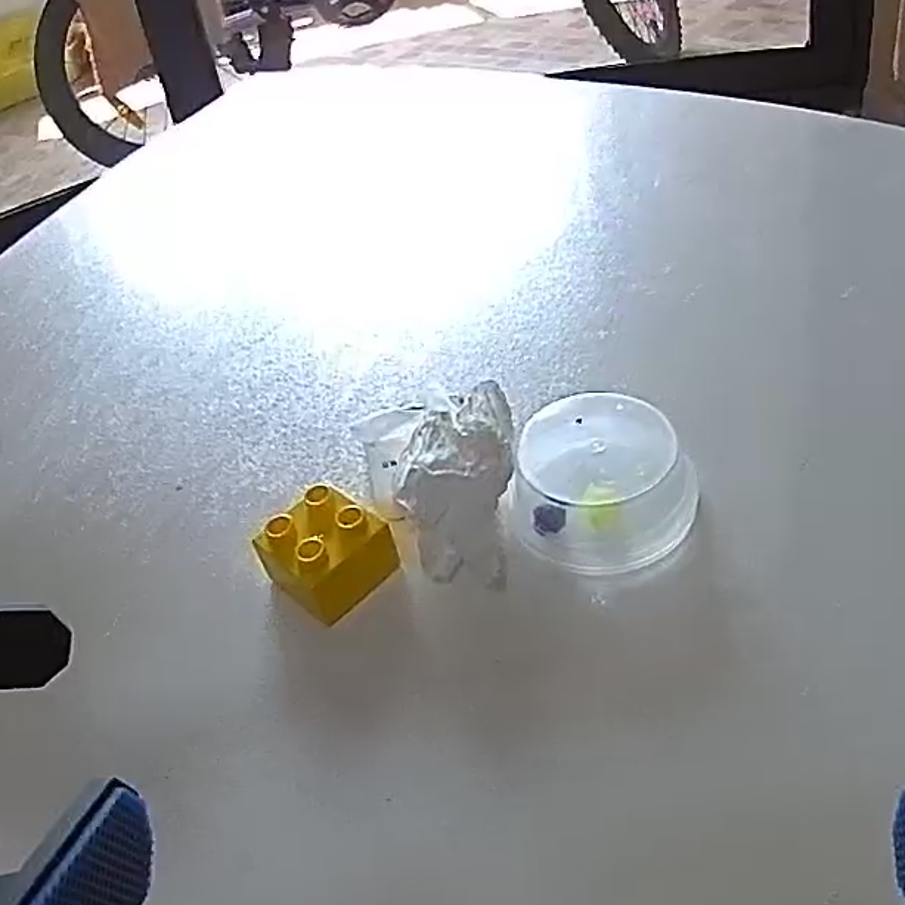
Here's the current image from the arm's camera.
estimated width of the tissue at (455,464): 34 mm
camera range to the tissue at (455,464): 260 mm
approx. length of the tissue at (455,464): 57 mm
